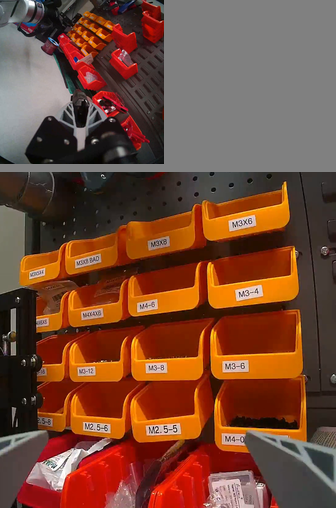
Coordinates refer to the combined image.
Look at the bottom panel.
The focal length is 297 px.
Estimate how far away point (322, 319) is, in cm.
33.5
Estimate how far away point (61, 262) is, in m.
0.428
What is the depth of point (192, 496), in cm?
28.1
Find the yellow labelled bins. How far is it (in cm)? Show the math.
Location: (168, 347)
Endpoints: (130, 349), (209, 349)
Size in pixels = 209 - 130 = 79 px
Physical size ≈ 9.7 cm
Distance from the camera = focal length · physical size / size in pixels = 297 · 9.7 / 79 = 36.5 cm
